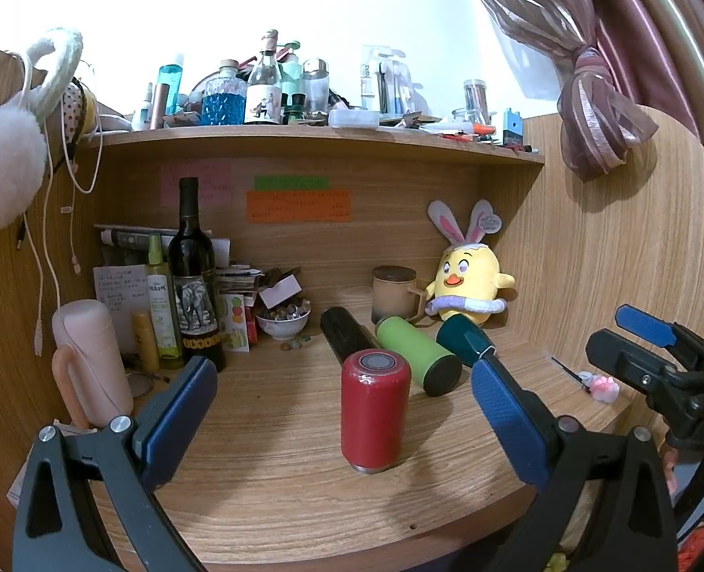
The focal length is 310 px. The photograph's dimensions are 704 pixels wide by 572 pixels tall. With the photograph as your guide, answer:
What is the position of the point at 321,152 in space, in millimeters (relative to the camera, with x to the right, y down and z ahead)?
(-54, -235, 505)

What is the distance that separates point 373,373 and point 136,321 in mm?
381

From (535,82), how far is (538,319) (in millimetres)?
516

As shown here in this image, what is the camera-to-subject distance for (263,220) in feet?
1.899

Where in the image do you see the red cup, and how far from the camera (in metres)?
(375,411), 0.242 metres

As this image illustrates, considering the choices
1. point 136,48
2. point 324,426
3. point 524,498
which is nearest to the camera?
point 524,498

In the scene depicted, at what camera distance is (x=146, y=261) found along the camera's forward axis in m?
0.408

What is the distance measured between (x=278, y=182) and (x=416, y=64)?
0.435 meters

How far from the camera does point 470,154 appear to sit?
45.7cm

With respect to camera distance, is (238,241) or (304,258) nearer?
(238,241)

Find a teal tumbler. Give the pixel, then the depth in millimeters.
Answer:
[463,343], 475 millimeters

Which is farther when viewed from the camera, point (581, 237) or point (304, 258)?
point (304, 258)

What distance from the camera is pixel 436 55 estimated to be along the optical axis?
580 mm

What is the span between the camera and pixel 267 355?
51.2 cm

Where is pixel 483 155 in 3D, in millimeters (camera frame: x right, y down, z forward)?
(228, -222, 461)

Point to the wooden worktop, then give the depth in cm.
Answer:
(295, 514), 22.1 cm

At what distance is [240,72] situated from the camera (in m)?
0.429

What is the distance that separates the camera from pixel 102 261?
15.12 inches

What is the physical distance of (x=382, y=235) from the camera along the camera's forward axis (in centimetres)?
65.9

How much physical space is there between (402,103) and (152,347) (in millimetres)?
650
